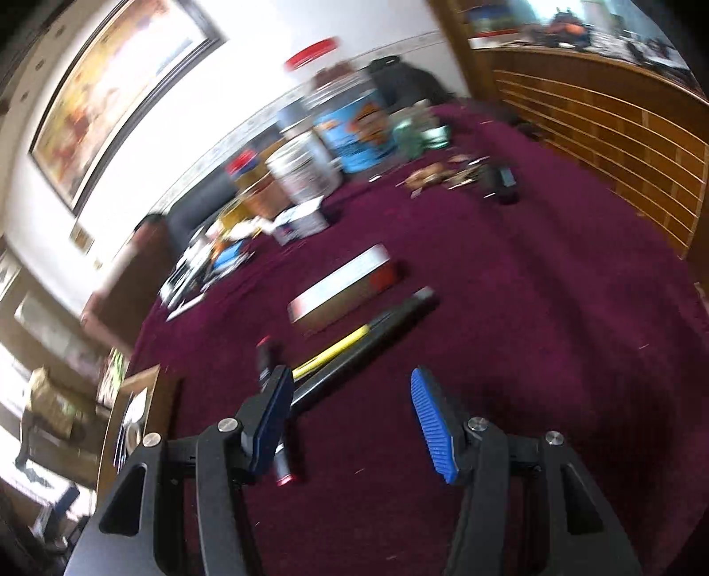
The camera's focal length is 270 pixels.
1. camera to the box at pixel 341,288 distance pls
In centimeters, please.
roughly 23.1 cm
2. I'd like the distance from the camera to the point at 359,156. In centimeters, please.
roughly 35.9 cm
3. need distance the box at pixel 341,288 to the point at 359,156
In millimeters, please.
roughly 238 mm
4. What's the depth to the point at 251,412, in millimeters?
roughly 81 mm
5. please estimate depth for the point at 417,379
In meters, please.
roughly 0.115 m
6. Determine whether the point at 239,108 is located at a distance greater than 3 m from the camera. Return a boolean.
false
